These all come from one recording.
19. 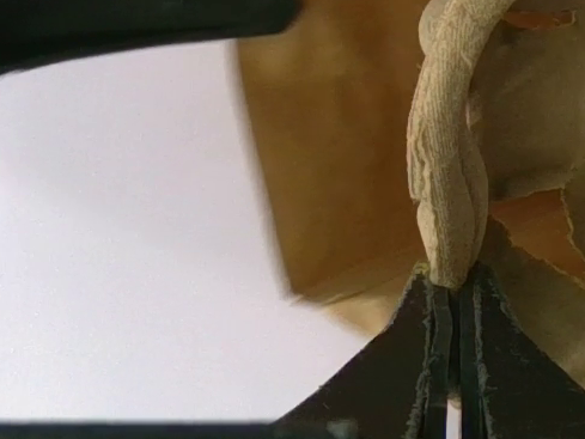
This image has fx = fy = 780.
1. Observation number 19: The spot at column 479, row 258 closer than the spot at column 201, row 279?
Yes
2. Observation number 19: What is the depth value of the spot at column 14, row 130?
0.697 m.
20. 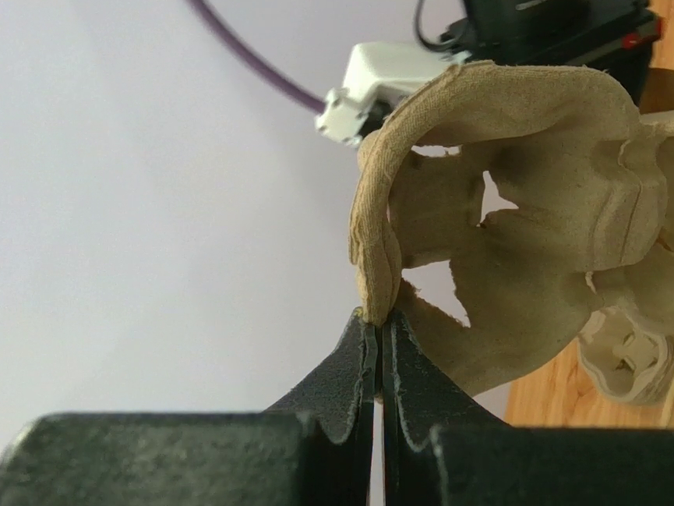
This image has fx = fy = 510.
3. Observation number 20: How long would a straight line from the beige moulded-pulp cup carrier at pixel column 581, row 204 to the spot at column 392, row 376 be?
~0.103 m
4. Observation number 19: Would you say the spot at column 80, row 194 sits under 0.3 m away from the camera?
No
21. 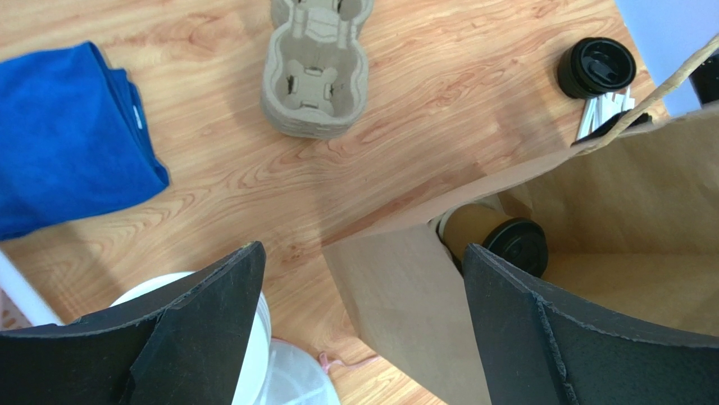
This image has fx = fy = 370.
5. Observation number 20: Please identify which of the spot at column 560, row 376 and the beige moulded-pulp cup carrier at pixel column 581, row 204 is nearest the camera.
Should be the beige moulded-pulp cup carrier at pixel column 581, row 204.
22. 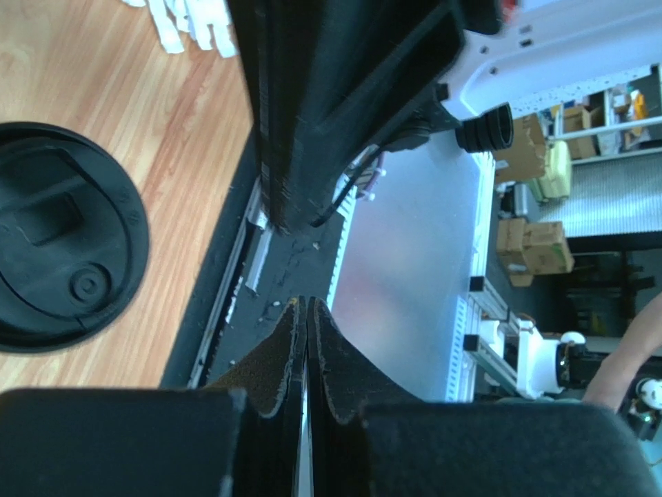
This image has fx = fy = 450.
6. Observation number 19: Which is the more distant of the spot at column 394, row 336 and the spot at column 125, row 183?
The spot at column 125, row 183, by depth.
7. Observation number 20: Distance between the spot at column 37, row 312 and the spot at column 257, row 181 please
Around 0.303 m, point to point.
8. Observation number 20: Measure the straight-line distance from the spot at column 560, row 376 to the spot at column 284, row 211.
Roughly 0.475 m in a straight line.
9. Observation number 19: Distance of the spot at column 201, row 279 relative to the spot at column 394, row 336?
Close to 0.647 m.
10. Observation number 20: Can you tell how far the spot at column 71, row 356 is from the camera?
Somewhere near 0.638 m.
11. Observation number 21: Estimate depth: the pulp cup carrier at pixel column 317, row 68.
I'd say 0.408 m.
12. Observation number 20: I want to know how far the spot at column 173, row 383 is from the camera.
The spot at column 173, row 383 sits about 0.675 m away.
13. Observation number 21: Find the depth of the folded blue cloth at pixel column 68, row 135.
The folded blue cloth at pixel column 68, row 135 sits about 0.348 m away.
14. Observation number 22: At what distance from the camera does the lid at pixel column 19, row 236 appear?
0.148 m or so.
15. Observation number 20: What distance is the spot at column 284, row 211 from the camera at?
The camera is 0.700 m from the spot at column 284, row 211.
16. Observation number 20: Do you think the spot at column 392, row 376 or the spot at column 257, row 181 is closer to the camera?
The spot at column 392, row 376 is closer to the camera.
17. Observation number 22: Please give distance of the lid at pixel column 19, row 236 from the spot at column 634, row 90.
Close to 4.808 m.
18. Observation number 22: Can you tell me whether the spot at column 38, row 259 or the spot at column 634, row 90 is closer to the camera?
The spot at column 38, row 259, it seems.
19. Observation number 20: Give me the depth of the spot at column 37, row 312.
The depth is 0.624 m.
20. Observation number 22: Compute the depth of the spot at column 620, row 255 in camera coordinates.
4.051 m or so.
